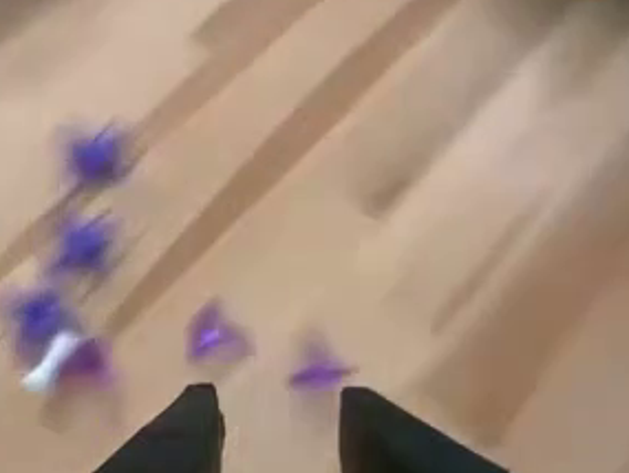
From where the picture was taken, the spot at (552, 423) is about 29.6 cm away.
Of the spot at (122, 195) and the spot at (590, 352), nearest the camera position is the spot at (122, 195).
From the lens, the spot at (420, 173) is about 32.1 cm away.
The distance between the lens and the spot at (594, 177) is 35.4 cm.
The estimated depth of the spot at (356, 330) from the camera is 28.2 cm.
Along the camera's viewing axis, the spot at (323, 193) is 30.1 cm out.
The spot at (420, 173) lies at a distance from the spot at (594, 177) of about 9.0 cm.
